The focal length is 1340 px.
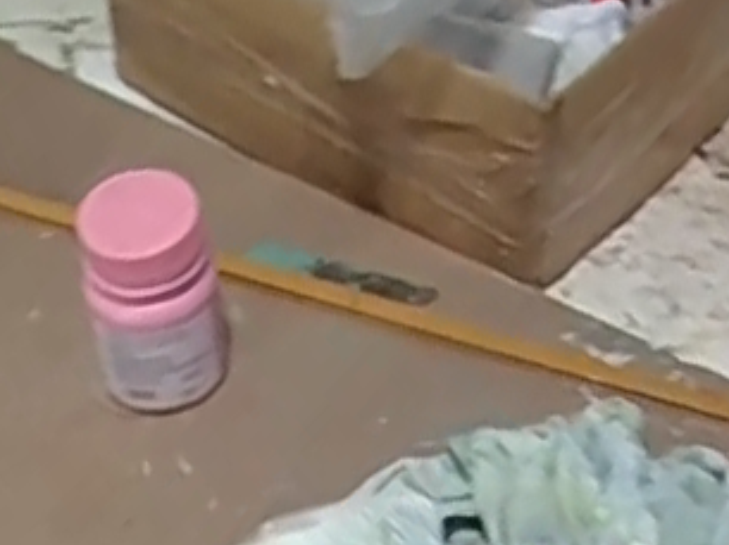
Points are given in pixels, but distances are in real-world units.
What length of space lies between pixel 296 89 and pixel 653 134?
0.198 meters

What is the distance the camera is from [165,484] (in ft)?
1.918

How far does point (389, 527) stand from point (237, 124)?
432 mm

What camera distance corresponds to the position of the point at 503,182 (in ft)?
2.083

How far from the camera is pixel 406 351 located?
624mm

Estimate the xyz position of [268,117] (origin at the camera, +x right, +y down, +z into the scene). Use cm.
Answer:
(-5.3, -8.5, 72.8)

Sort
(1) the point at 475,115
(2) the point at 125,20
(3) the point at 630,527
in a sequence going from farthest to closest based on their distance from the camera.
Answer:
(2) the point at 125,20
(1) the point at 475,115
(3) the point at 630,527

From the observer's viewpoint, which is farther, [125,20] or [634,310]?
[125,20]

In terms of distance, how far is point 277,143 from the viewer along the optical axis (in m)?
0.742

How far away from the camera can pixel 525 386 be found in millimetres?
612

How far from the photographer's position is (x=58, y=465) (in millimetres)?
597

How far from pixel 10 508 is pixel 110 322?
0.298 feet

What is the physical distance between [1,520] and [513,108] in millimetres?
286

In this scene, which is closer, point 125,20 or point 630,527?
point 630,527

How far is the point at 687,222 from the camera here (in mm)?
719

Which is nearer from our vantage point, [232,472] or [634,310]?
[232,472]

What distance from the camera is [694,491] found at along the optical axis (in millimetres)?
541

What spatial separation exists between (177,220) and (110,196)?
30 millimetres

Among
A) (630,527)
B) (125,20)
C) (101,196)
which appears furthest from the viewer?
(125,20)

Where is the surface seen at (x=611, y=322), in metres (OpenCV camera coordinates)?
(0.119, 0.024, 0.650)

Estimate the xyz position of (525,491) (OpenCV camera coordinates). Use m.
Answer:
(0.060, 0.081, 0.503)

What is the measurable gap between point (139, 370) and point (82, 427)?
0.048m

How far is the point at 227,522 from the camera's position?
56.9 centimetres
